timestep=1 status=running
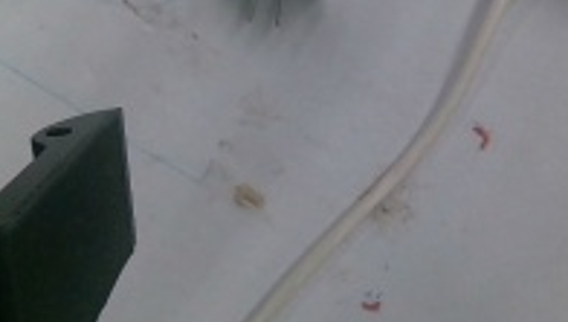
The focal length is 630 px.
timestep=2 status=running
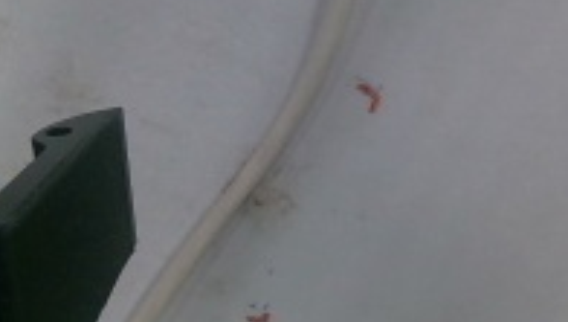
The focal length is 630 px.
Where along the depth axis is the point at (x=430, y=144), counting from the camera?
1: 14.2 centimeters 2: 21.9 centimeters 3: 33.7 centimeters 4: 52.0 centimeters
2
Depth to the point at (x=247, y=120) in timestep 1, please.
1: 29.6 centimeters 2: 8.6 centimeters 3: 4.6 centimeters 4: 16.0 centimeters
1
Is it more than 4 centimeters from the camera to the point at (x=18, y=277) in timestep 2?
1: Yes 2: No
1
